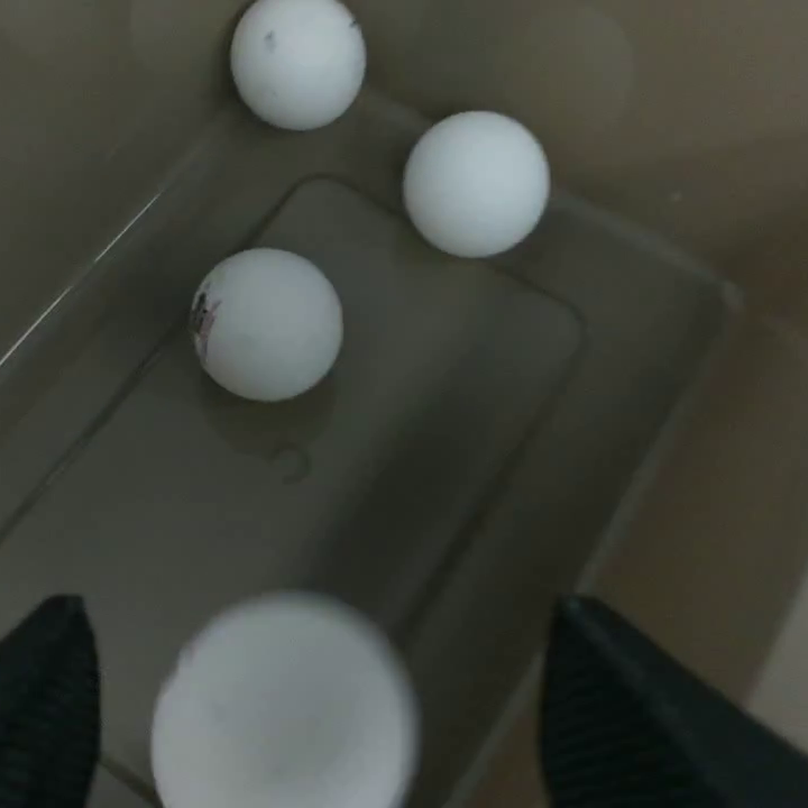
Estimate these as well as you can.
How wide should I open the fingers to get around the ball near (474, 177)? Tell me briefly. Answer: Around 4.0 cm across.
